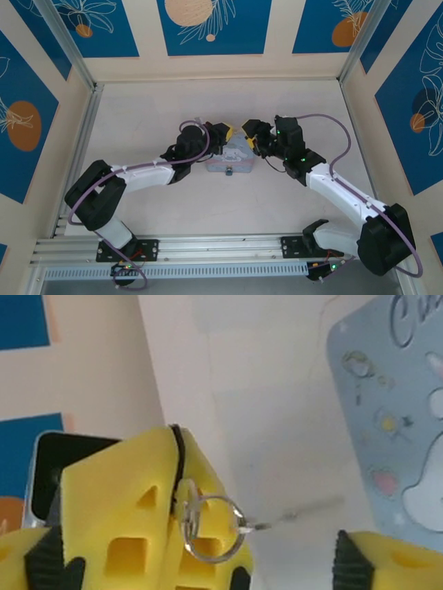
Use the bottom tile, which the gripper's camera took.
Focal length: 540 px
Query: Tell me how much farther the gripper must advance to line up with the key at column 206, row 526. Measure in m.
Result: ~0.035 m
